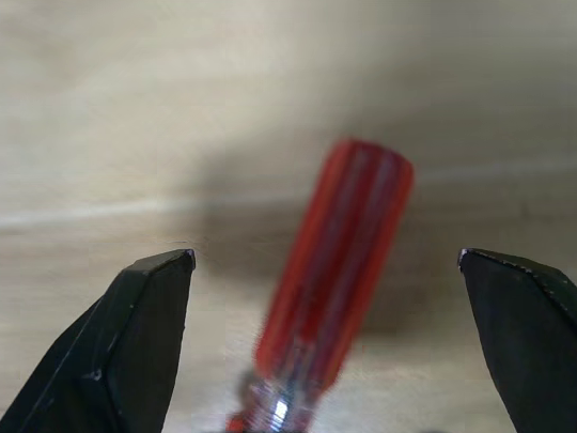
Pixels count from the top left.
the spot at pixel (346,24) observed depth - 12.3 cm
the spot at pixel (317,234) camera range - 10.4 cm
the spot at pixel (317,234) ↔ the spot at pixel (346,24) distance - 6.4 cm
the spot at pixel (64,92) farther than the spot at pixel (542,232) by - 2.1 cm
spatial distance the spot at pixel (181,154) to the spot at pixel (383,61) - 6.4 cm
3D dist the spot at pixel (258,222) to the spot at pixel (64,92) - 7.4 cm
